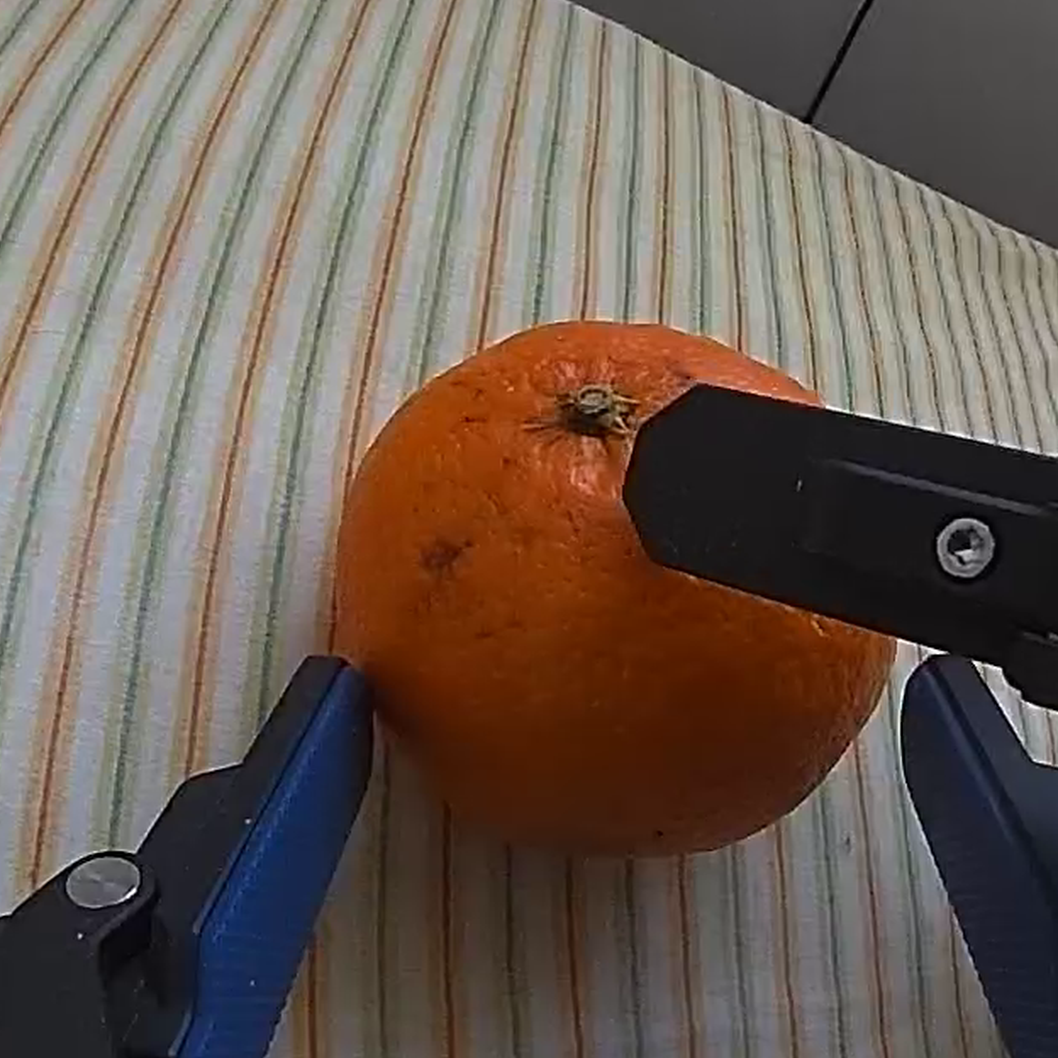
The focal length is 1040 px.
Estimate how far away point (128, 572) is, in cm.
12.8
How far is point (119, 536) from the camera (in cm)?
13.0
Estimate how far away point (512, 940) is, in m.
0.128
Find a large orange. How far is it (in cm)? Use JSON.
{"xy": [582, 697], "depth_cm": 10.6}
